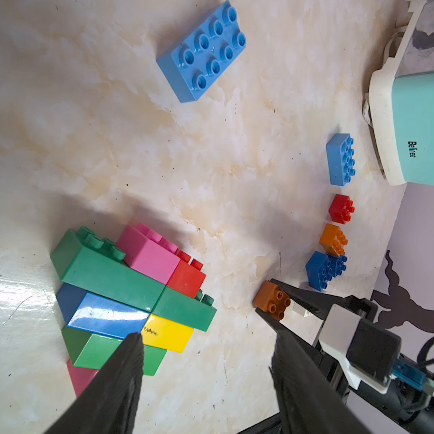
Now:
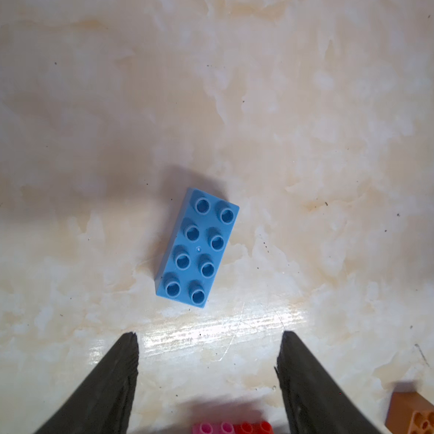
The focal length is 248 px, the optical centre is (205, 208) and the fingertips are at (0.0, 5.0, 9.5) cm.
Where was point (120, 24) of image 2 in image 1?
out of view
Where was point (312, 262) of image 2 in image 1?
[254, 145]
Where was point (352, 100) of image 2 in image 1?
[306, 57]
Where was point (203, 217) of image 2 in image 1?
[216, 37]
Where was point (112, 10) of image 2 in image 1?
out of view
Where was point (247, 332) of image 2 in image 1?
[200, 167]
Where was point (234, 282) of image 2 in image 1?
[207, 117]
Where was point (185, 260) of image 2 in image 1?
[190, 58]
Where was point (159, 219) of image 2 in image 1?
[183, 11]
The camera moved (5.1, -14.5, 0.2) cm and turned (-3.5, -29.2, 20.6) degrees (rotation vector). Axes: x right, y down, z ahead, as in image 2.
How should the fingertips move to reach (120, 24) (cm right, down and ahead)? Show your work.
In image 1: out of view, so can't triangulate
Estimated depth ≈ 14.2 cm
Right of the camera ≈ -4.8 cm
Down from the camera ≈ -9.9 cm
From the fingertips = (right, down, depth) − fingertips = (-4.8, -9.9, 14.2) − (0.0, 5.0, 9.5) = (-4.8, -14.9, 4.7) cm
Would closing now pinch that exact spot? no
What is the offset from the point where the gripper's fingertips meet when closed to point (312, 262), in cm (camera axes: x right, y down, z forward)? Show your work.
In image 1: (254, 145)
Lens distortion: small
With the camera's turn undone = (254, 145) rotated by (3.5, 29.2, -20.6) degrees = (375, 67)
Disparity in y = 67 − 262 = -195 px
Pixels from centre = 67 − 208 = -141 px
Depth = (focal length × move down − pixels from centre × move ahead) / disparity = (248 × (-14.5) − (-141) × 0.2) / (-195) = (-3596 − (-28.2)) / (-195) = -3567.8 / (-195) = 18.3 cm
Right of the camera ≈ 7.9 cm
Down from the camera ≈ 3.8 cm
From the fingertips = (right, down, depth) − fingertips = (7.9, 3.8, 18.3) − (0.0, 5.0, 9.5) = (7.9, -1.2, 8.8) cm
Would closing now pinch that exact spot? no
